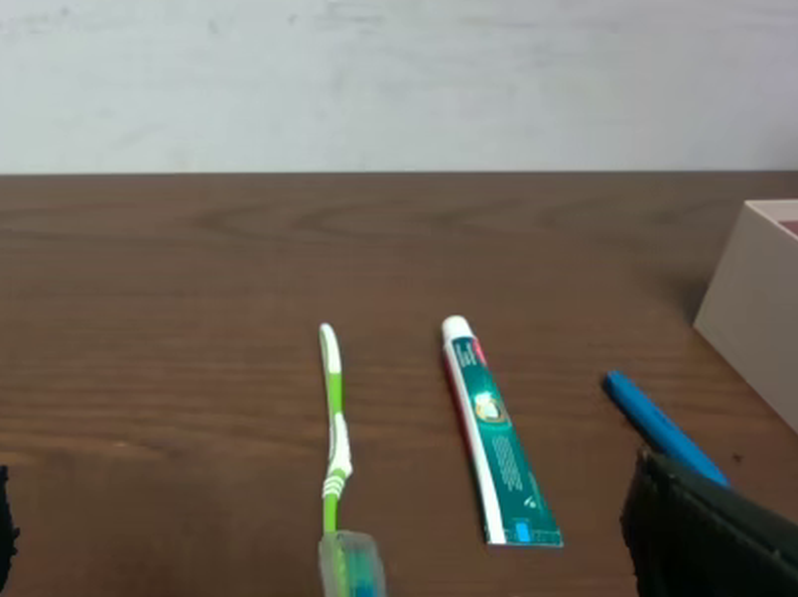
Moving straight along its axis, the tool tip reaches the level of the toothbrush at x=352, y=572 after 0.10 meters.
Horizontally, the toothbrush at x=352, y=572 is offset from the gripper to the right.
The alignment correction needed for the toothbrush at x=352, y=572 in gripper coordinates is 0.02 meters to the right and 0.15 meters down.
